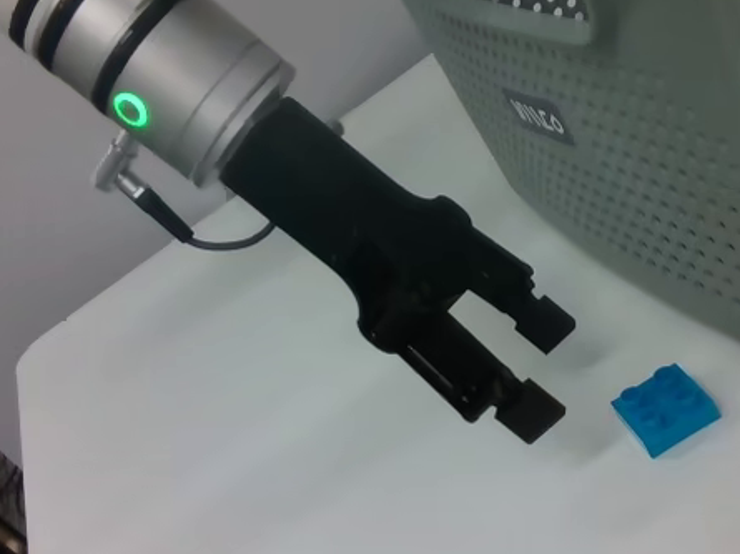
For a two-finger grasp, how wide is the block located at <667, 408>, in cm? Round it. about 3 cm
